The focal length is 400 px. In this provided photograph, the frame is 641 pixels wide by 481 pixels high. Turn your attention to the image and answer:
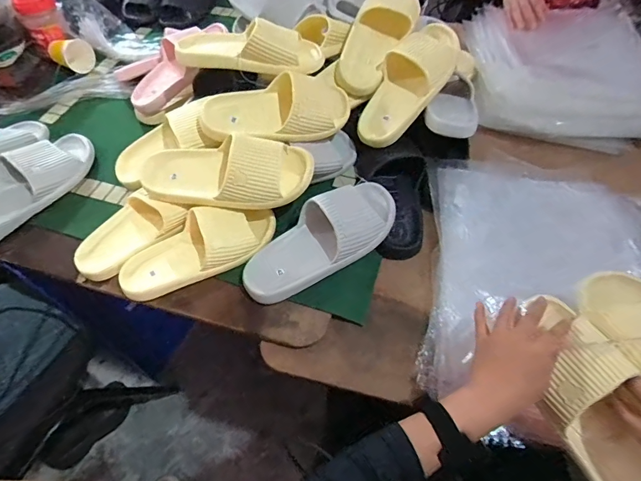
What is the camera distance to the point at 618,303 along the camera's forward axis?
1.698ft

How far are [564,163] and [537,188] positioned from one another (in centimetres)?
14.0

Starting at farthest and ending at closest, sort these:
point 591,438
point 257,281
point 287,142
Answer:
point 287,142, point 257,281, point 591,438

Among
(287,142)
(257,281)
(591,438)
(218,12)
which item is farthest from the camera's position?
(218,12)

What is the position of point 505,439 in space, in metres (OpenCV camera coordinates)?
(0.233, 0.250, 0.504)

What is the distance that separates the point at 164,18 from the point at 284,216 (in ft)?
2.307

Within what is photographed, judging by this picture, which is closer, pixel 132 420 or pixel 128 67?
pixel 128 67

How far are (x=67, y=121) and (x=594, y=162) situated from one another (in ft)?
3.370

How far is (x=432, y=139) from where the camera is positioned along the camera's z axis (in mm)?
684

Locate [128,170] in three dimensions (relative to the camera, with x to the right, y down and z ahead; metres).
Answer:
(-0.325, -0.118, 0.677)

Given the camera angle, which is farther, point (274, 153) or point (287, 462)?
point (287, 462)

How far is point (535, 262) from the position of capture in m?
0.618

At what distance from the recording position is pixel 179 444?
41.54 inches

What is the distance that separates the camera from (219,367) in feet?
3.737

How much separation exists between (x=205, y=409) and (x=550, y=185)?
0.996 meters

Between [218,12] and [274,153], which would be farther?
[218,12]

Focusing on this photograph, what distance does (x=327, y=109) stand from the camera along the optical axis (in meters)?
0.658

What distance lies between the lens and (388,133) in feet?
2.233

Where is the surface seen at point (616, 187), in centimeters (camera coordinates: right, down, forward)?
(53.5, -9.7, 72.3)

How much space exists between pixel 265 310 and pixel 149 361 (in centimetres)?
70.9

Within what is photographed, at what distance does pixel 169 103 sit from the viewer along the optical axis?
0.792m

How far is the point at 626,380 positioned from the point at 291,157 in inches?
20.26

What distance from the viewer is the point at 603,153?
0.708 meters
